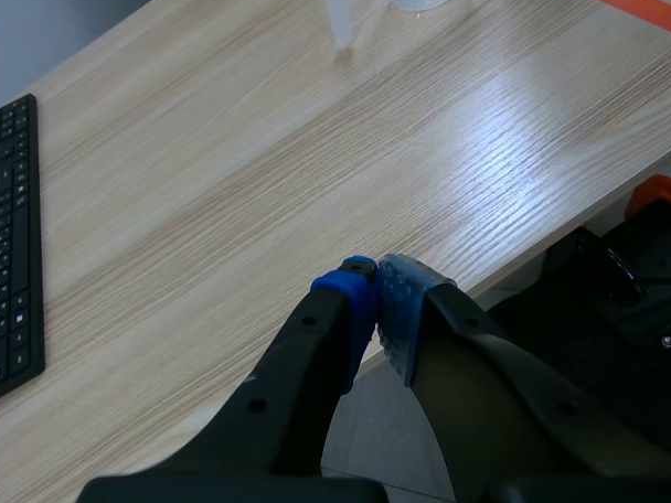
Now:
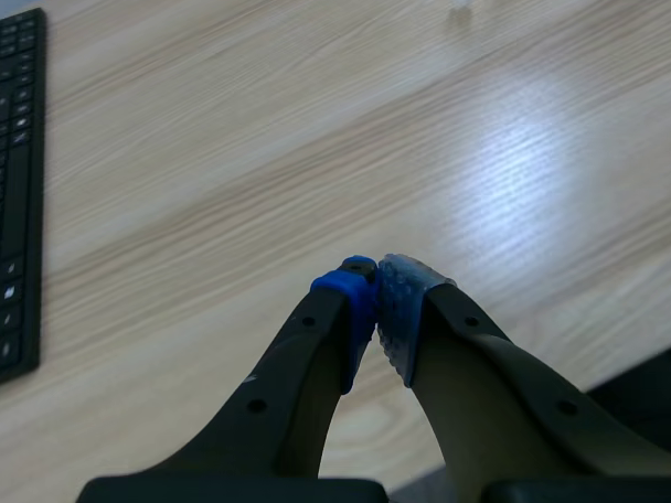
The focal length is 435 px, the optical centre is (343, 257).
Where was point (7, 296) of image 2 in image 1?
[18, 320]
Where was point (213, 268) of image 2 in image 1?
[166, 278]
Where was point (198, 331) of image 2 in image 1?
[156, 326]
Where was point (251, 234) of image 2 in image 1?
[192, 248]
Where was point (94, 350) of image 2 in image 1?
[83, 351]
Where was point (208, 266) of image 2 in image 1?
[162, 277]
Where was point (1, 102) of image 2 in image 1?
[5, 174]
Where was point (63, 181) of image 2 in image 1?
[55, 229]
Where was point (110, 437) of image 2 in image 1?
[97, 411]
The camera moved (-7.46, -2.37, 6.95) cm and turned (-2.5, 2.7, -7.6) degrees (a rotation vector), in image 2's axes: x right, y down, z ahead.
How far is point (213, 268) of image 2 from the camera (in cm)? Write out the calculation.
Match in image 1: (166, 278)
Lens distortion: small
With the camera's turn undone = (166, 278) rotated by (2.5, -2.7, 7.6) degrees = (142, 234)
Shift in x = 142 - 213 = -71 px
Pixels from centre = 142 - 343 = -201 px
Depth = (focal length × move right - pixels from centre × move ahead) / shift = (435 × (-7.46) - (-201) × 6.95) / (-71) = (-3245.1 - (-1396.95)) / (-71) = -1848.15 / (-71) = 26.0 cm
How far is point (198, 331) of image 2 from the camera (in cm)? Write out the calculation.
Match in image 1: (156, 326)
Lens distortion: small
With the camera's turn undone = (156, 326) rotated by (2.5, -2.7, 7.6) degrees = (126, 281)
Shift in x = 126 - 198 = -72 px
Pixels from centre = 126 - 343 = -217 px
Depth = (focal length × move right - pixels from centre × move ahead) / shift = (435 × (-7.46) - (-217) × 6.95) / (-72) = (-3245.1 - (-1508.15)) / (-72) = -1736.95 / (-72) = 24.1 cm
